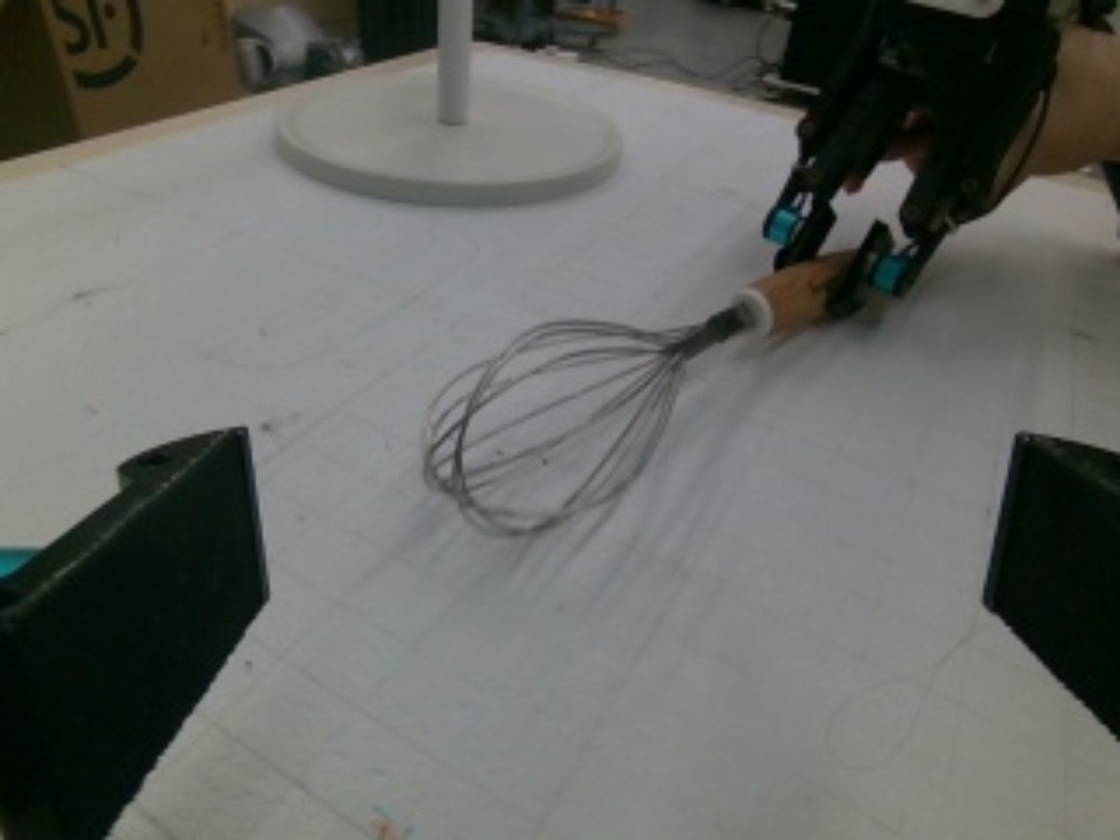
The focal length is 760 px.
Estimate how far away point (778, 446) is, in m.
0.258
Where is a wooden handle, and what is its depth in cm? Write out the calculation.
Location: (782, 302)
Edge pixels: (788, 266), (815, 319)
Size in pixels = sqrt((815 - 788)^2 + (319 - 266)^2) = 59 px
Real size: about 2.5 cm
Distance from the camera = focal length * real size / size in pixels = 760 * 2.5 / 59 = 32.2 cm
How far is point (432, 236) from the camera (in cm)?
36.4
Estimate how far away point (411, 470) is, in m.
0.233
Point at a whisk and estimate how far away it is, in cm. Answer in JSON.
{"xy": [547, 421], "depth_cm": 25.7}
